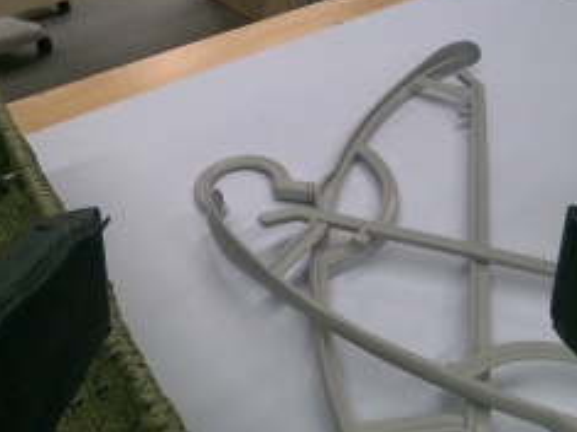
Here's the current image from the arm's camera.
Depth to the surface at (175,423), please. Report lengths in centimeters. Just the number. 12.3
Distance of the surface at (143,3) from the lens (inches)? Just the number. 81.6
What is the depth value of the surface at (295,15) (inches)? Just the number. 23.9
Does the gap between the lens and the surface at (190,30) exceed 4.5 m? no
